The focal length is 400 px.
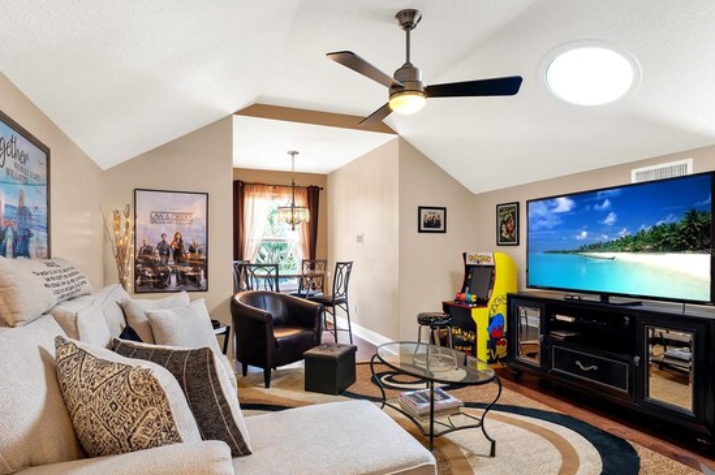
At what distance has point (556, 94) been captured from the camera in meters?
3.11

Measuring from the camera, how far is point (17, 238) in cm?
169

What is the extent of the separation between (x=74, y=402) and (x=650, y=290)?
3504 millimetres

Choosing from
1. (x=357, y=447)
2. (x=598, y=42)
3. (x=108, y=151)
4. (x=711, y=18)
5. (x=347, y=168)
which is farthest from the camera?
(x=347, y=168)

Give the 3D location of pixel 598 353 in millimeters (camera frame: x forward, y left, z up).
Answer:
(3074, -1803, -876)

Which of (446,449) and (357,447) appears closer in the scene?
(357,447)

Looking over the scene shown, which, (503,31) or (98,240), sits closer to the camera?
(503,31)

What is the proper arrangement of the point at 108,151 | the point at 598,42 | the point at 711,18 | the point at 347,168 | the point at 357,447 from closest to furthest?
the point at 357,447, the point at 711,18, the point at 598,42, the point at 108,151, the point at 347,168

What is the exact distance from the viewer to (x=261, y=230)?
6.49 meters

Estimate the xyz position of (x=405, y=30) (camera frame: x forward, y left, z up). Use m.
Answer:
(2.64, -0.30, 1.32)

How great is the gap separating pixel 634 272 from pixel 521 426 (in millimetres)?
1456

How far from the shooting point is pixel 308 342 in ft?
11.9

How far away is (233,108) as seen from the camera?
370 cm

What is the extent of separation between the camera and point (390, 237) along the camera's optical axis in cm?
484

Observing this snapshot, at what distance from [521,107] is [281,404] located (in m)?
3.07

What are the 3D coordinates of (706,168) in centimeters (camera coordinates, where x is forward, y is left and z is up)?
(289, -238, 47)

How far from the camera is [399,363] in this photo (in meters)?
2.60

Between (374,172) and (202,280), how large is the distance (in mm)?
2609

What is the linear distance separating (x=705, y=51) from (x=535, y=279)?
7.08ft

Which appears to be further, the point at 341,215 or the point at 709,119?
the point at 341,215

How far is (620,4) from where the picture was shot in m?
2.33

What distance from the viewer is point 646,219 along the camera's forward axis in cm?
305

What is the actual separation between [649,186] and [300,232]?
480 centimetres
